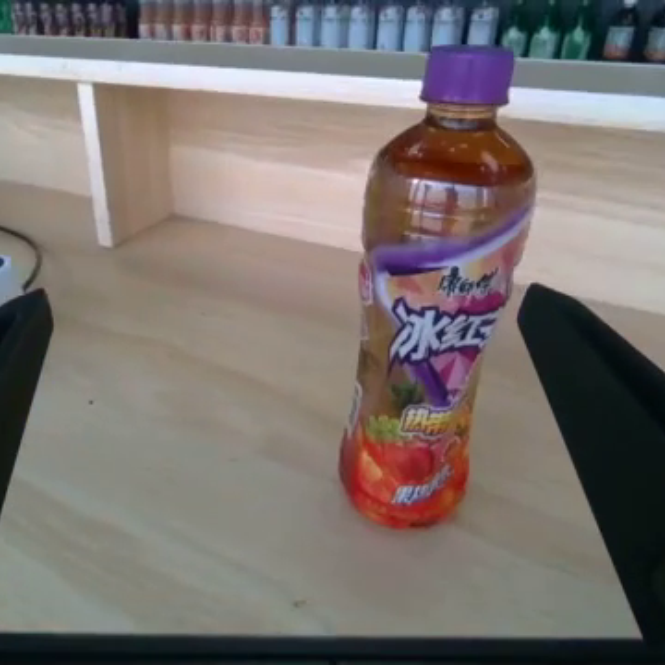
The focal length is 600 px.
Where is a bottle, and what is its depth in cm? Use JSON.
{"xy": [451, 183], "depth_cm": 21.4}
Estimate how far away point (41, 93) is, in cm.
68.2
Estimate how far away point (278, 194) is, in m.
0.576
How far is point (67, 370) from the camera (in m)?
0.424
